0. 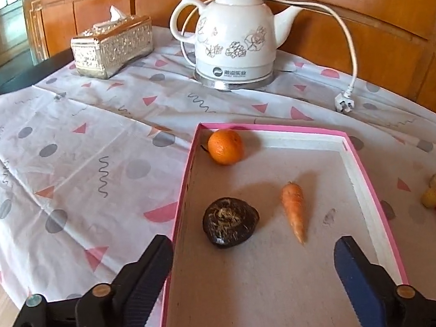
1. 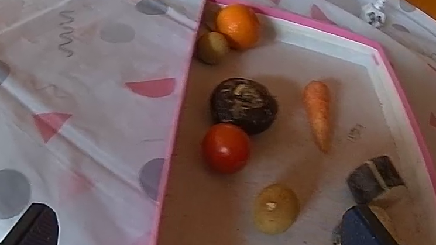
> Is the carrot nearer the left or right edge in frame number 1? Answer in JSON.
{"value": "right"}
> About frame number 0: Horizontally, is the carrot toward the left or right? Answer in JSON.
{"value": "right"}
